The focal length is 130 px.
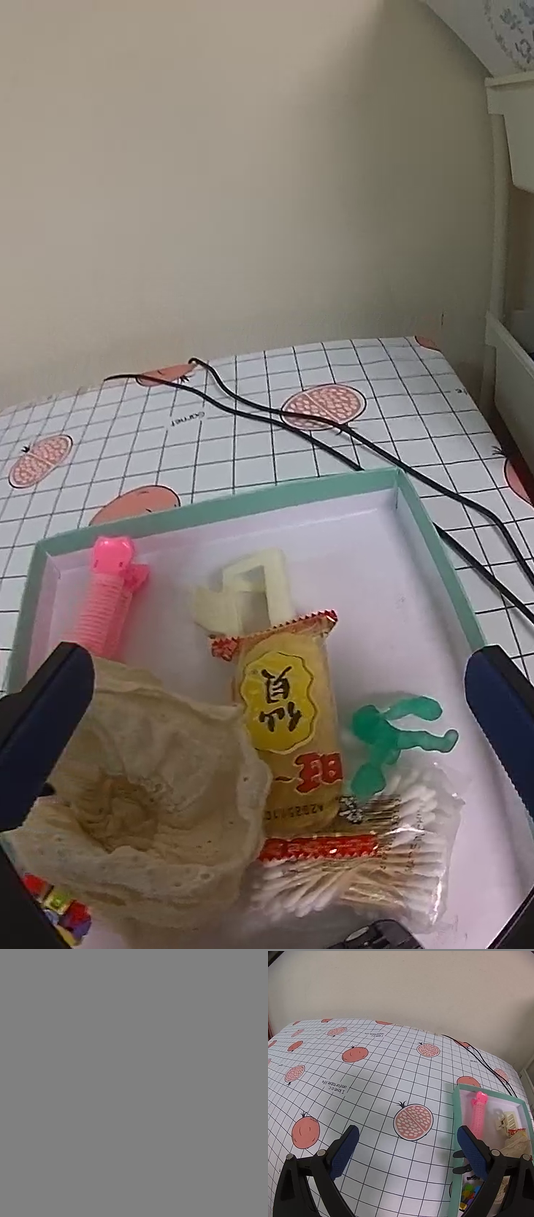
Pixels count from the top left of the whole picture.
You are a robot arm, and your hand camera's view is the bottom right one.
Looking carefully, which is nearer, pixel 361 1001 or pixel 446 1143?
pixel 446 1143

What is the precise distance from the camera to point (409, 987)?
353mm

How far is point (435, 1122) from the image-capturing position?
202mm

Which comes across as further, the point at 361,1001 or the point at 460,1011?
the point at 361,1001

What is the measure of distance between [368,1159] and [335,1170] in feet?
0.363

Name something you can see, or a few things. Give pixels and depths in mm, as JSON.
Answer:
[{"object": "roller", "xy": [478, 1115], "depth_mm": 187}, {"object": "tray", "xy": [456, 1115], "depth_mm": 199}]

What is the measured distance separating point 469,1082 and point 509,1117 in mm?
130

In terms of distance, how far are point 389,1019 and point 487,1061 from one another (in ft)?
1.327

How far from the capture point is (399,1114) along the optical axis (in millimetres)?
207

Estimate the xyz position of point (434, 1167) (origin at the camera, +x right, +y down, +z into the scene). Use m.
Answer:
(0.049, 0.123, 0.153)

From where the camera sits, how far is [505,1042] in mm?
359

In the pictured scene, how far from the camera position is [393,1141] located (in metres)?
0.176

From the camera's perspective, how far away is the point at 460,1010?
14.04 inches

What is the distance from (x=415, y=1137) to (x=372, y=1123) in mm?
72

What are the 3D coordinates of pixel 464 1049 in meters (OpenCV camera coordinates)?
(0.208, -0.117, 0.369)

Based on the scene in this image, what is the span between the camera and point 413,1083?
0.254 m

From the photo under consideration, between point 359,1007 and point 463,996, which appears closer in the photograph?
point 463,996

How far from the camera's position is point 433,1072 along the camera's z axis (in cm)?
28.1
